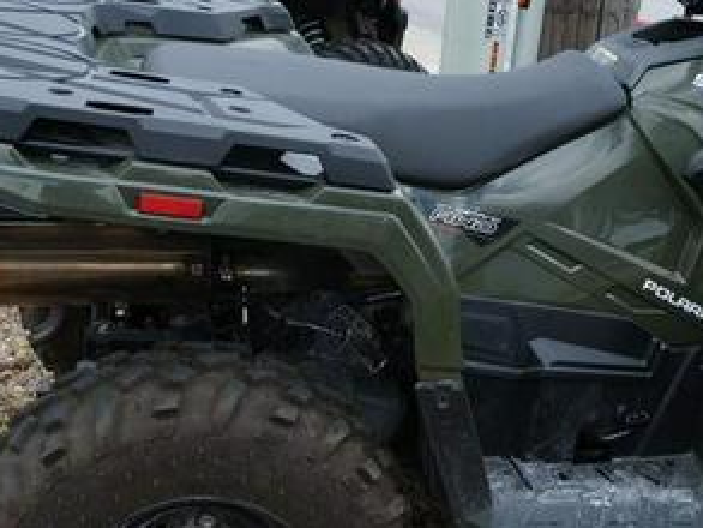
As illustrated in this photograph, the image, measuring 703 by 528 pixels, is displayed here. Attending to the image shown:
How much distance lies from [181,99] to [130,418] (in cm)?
58

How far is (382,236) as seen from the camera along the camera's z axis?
87.8 inches

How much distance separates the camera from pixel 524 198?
261 centimetres

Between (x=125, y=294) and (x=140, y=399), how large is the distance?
30 cm

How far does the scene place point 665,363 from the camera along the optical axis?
276 centimetres

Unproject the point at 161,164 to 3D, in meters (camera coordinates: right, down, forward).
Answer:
(-0.32, -0.17, 2.12)

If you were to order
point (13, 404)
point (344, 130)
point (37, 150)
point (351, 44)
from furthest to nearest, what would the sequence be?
point (351, 44) → point (13, 404) → point (344, 130) → point (37, 150)

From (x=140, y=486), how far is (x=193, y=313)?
516 millimetres

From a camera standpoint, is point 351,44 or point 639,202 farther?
point 351,44

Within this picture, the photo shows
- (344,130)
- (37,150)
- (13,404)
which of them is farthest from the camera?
(13,404)

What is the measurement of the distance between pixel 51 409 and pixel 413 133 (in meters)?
0.90

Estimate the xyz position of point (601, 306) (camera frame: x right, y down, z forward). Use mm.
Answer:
(551, 92, 2687)

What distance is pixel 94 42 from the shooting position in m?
2.70

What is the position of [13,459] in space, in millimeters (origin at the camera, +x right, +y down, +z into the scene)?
(-599, 349, 2221)

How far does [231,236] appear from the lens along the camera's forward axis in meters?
2.22

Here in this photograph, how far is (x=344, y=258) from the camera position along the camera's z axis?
8.07 feet

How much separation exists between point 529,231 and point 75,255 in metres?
0.93

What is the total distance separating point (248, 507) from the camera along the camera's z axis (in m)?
2.27

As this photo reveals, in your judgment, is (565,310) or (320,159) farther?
(565,310)

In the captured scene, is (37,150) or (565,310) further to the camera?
(565,310)

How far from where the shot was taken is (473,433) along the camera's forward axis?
2467mm

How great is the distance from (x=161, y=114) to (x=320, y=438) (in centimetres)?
64

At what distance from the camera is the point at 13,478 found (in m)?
2.20
